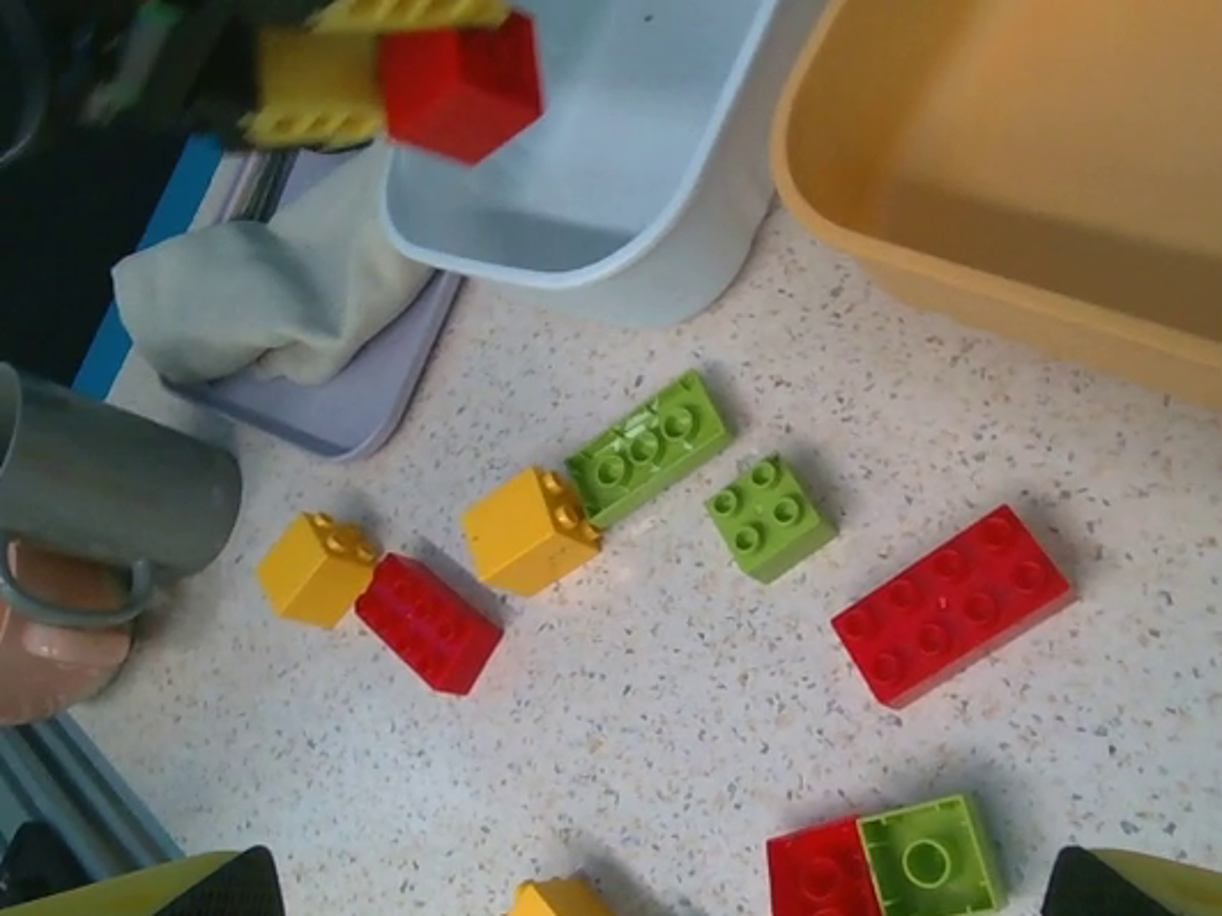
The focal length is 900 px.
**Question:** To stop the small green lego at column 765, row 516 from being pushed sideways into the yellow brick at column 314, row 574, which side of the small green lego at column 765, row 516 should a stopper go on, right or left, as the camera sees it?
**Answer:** left

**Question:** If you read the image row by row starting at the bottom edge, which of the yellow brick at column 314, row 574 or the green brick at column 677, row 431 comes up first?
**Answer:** the yellow brick

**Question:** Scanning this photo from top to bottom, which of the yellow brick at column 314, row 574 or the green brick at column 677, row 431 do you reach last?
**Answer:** the yellow brick

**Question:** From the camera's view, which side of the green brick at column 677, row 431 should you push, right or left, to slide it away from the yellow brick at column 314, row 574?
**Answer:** left

